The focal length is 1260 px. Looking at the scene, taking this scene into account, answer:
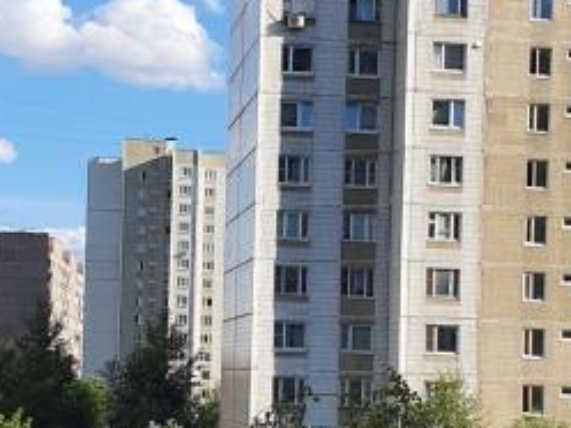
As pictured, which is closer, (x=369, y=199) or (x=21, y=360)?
(x=369, y=199)

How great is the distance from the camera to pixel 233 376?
46.7 metres

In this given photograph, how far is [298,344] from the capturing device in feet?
145

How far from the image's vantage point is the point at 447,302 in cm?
4308

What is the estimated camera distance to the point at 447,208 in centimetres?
4352

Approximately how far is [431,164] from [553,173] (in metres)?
4.33

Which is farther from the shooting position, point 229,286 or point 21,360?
point 21,360

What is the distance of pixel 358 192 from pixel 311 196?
5.49 ft

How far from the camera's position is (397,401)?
1222 cm

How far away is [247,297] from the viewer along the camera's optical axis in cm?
4488

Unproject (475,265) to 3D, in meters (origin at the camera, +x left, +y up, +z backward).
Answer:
(-6.53, -1.80, -43.45)

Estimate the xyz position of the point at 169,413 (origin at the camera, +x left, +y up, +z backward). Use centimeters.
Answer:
(665, -1139, -7109)

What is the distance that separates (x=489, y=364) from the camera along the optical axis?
141ft

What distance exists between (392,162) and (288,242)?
470 centimetres

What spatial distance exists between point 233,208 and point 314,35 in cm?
793

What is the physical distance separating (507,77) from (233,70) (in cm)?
1237

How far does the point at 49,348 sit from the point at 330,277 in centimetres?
3048

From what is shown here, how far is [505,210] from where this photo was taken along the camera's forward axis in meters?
43.8

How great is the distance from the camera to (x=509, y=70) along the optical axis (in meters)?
44.3

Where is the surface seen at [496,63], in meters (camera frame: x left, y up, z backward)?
(-7.29, 5.20, -44.25)
